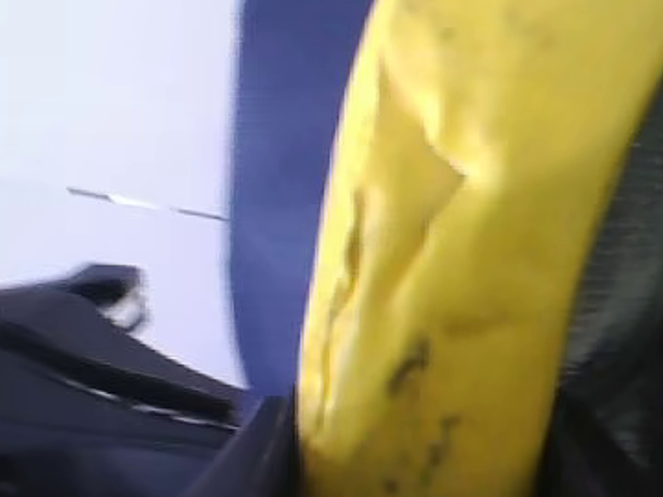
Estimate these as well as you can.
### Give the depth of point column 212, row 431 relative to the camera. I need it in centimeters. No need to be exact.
21 centimeters.

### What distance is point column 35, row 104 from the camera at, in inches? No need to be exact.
31 inches.

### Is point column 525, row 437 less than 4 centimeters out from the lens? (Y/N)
N.

